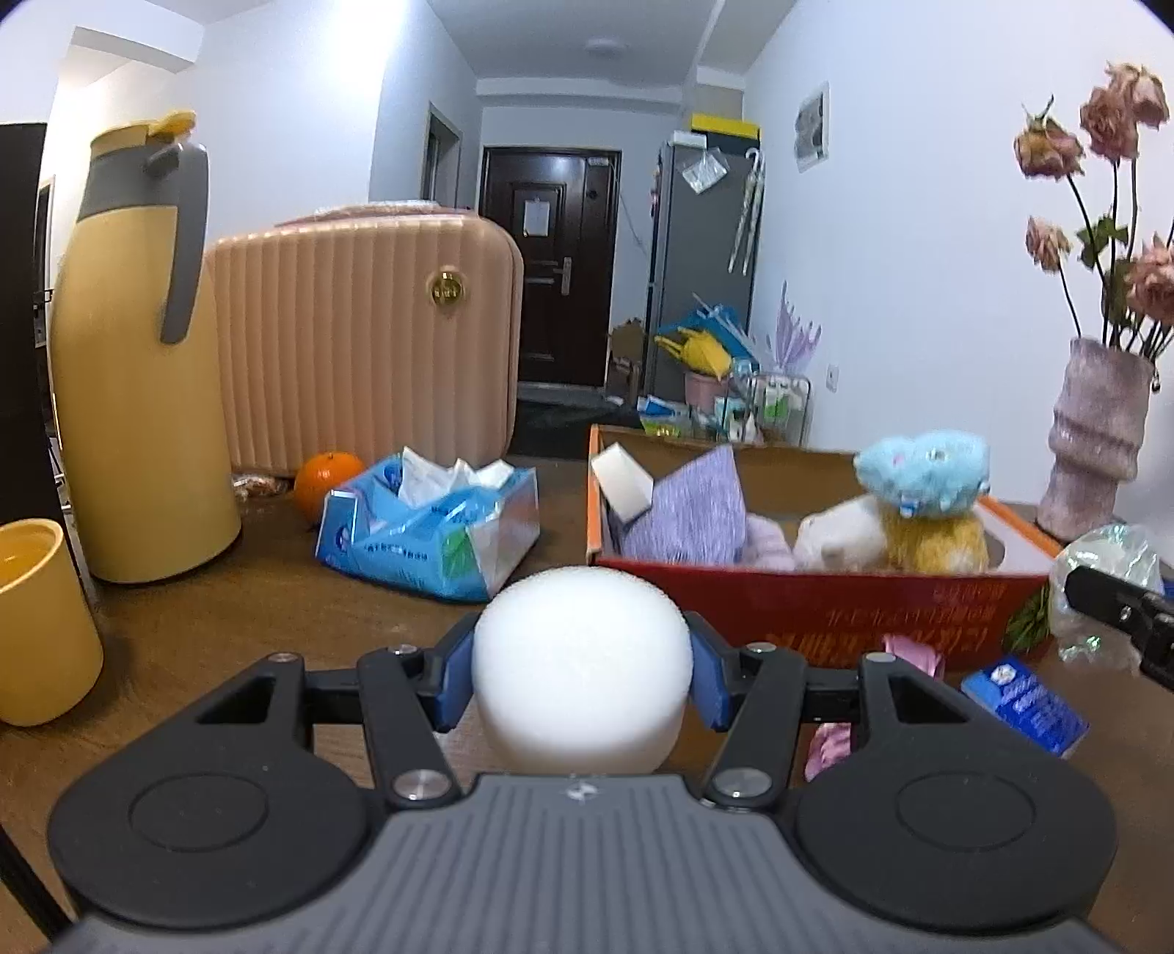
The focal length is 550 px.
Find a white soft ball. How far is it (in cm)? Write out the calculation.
Position in the image: (580, 654)
Endpoints: (473, 670), (691, 670)
Apparent span = 691 - 473 = 218 px
Actual span: about 4.8 cm
Depth = focal length * actual span / apparent span = 550 * 4.8 / 218 = 12.1 cm
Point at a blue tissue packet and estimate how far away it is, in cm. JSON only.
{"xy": [454, 548], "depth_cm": 31.6}
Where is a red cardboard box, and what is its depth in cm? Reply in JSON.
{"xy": [833, 617], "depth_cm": 24.9}
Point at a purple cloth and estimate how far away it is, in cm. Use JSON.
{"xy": [695, 521], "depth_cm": 30.7}
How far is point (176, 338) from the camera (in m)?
0.26
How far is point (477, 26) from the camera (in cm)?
258.6
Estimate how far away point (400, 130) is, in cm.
242.2
